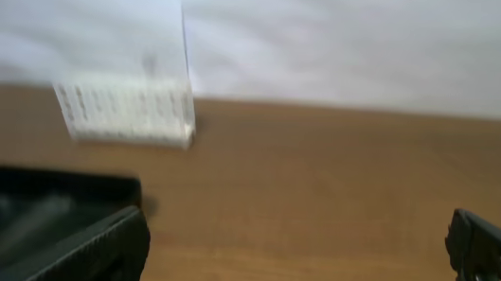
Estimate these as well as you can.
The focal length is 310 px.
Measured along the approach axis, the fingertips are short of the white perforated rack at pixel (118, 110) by 13.2 inches.
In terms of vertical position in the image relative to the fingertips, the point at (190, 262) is further down.
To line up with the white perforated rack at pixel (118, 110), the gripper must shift left.
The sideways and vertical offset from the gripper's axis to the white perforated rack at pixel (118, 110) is 10.5 inches to the left and 4.4 inches down.
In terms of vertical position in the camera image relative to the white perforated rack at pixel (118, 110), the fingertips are further down.
